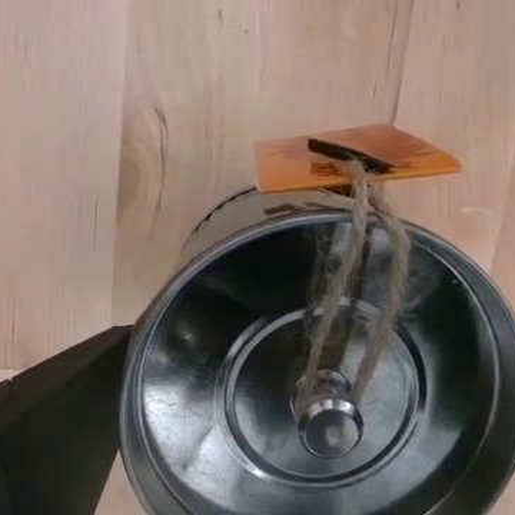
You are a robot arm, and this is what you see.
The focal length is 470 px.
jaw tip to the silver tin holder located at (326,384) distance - 0.8 in
